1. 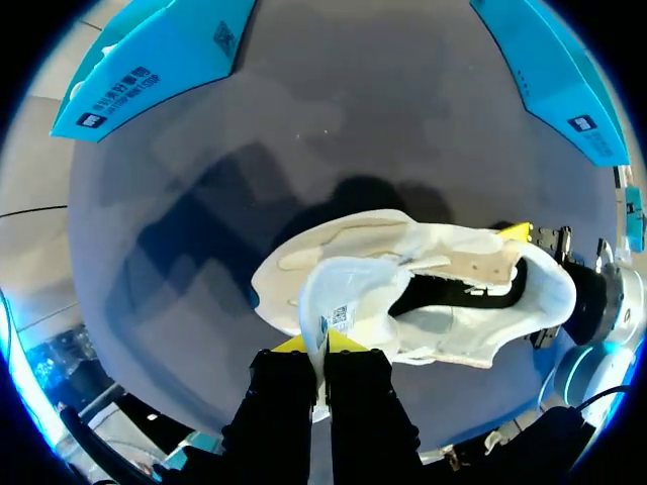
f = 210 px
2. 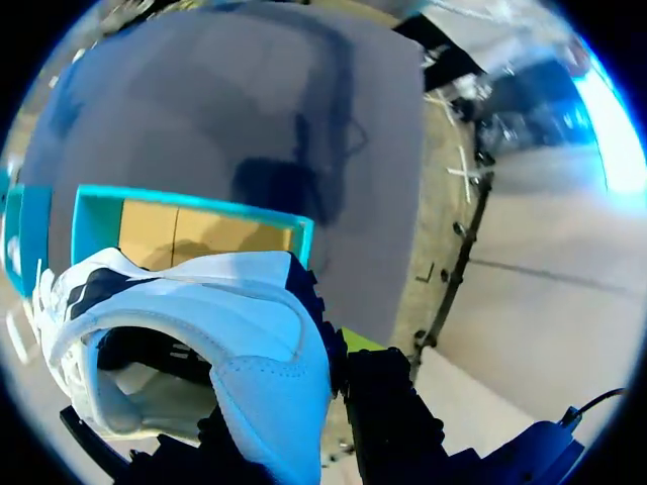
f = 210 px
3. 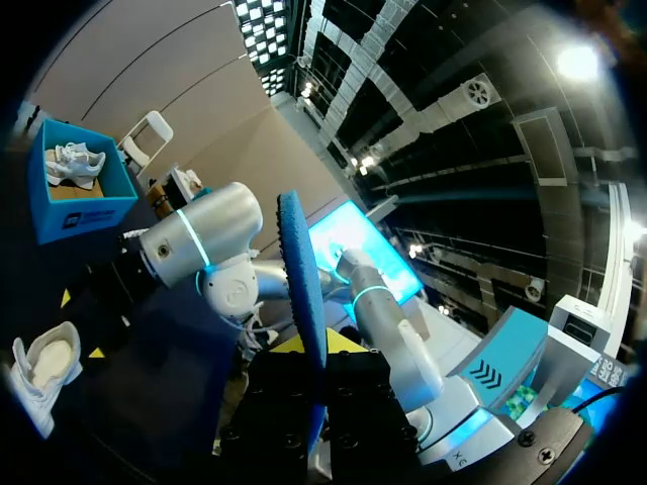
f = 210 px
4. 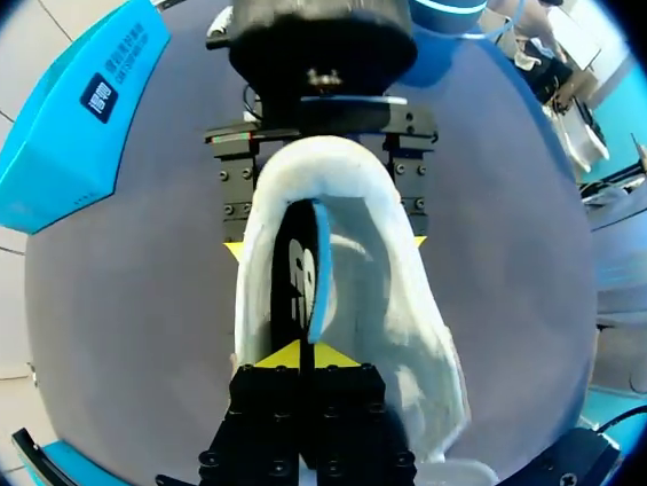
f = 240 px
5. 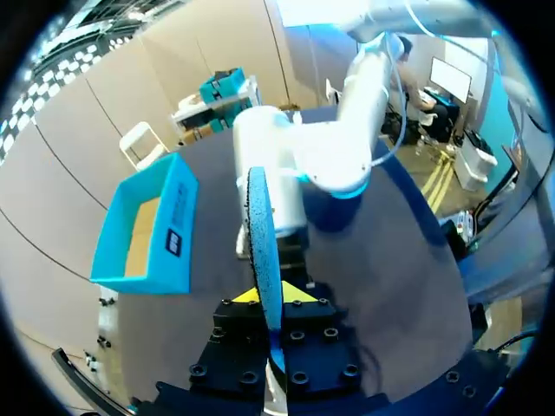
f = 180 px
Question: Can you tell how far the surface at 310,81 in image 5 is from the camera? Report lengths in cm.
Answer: 157cm

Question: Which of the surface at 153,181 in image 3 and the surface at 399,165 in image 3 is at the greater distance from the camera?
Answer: the surface at 399,165 in image 3

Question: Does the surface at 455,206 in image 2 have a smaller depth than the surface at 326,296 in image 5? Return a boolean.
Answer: false

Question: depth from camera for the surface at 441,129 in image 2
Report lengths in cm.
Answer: 128cm

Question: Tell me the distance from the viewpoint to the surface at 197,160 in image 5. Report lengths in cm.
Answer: 66cm

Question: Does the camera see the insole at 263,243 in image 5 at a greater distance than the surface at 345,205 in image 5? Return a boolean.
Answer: false

